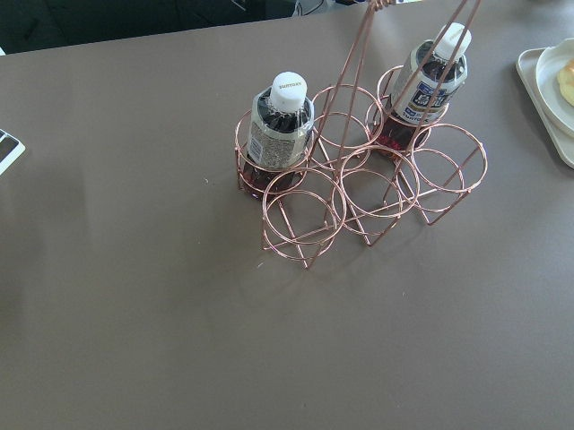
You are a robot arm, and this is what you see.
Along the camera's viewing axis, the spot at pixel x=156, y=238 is 52.2 cm out.
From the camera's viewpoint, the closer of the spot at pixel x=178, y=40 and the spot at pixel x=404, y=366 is the spot at pixel x=404, y=366.
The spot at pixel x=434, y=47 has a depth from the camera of 39.3 cm.
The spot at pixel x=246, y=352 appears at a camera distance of 48.0 cm.
